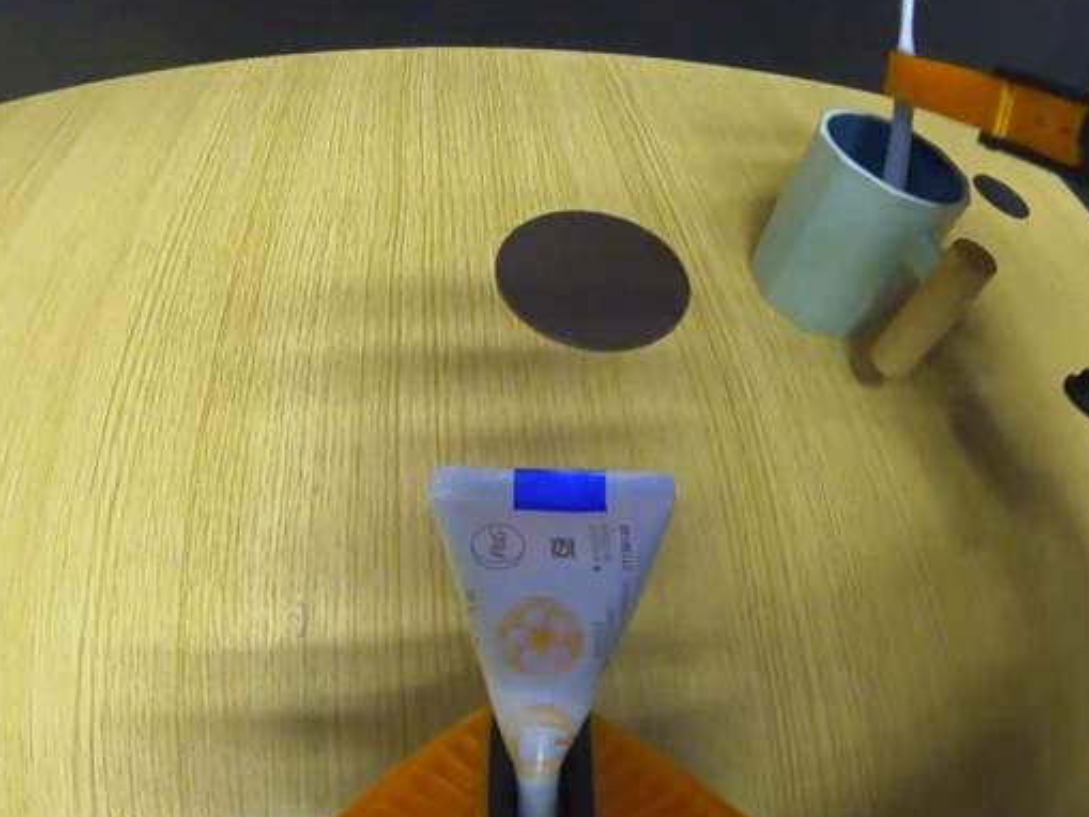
the light wooden handle distance from lens - 291 mm
the coaster width, estimated - 111 mm
the coaster vs the desktop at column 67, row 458 nearer camera - The desktop
farther from camera (the cup vs the toothpaste tube) - The cup
measured distance the desktop to the light wooden handle at column 931, row 309 - 431 mm
d(the cup at column 848, row 244, the toothpaste tube at column 546, row 608) - 285 mm
